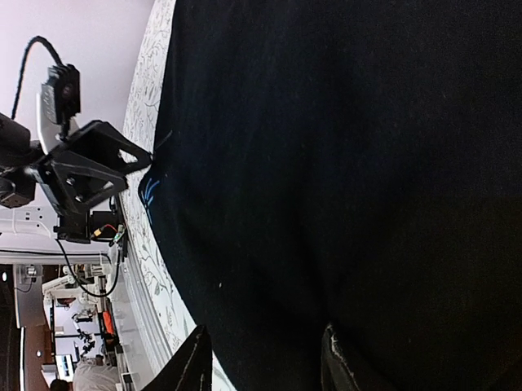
planar fingertip move to the black cloth at [334, 178] - Right 0.026 meters, then up 0.049 meters
fingertip plane to the black cloth at [334, 178] - 0.032 meters
